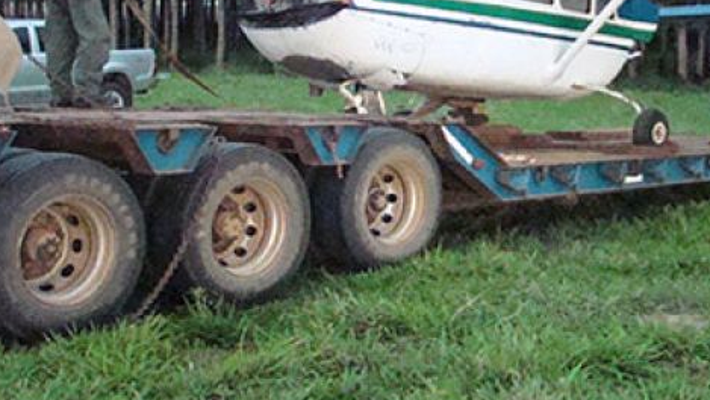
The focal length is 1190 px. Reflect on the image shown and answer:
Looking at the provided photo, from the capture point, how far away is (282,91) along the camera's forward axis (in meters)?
26.4

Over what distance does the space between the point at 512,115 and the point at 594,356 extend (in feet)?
47.6

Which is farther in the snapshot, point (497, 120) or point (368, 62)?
point (497, 120)

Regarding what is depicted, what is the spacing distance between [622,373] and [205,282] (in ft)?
8.06

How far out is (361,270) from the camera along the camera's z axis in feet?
26.2

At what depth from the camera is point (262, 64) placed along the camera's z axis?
41314 mm

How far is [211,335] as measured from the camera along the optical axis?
6502mm

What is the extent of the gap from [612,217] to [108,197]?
5.40 metres

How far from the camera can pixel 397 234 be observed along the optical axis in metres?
8.29

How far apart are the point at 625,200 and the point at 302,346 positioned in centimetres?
605

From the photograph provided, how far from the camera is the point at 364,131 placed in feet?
26.3

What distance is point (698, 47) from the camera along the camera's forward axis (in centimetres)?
3301

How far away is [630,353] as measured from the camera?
18.9ft

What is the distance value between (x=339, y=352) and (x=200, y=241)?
1.28 m

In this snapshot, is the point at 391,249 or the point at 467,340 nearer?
the point at 467,340

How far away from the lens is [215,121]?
7.47 metres

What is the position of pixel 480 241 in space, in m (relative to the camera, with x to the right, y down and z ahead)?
(0.95, 0.32, 9.00)

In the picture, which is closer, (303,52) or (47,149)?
(47,149)

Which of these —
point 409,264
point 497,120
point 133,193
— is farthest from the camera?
point 497,120

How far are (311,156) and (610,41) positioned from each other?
5210mm

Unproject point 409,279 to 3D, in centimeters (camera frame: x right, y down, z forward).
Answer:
(35, 51, 765)

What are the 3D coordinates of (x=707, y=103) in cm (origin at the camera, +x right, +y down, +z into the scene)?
(769, -209, 2531)

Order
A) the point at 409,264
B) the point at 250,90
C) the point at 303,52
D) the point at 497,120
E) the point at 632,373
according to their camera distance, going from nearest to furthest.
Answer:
the point at 632,373
the point at 409,264
the point at 303,52
the point at 497,120
the point at 250,90
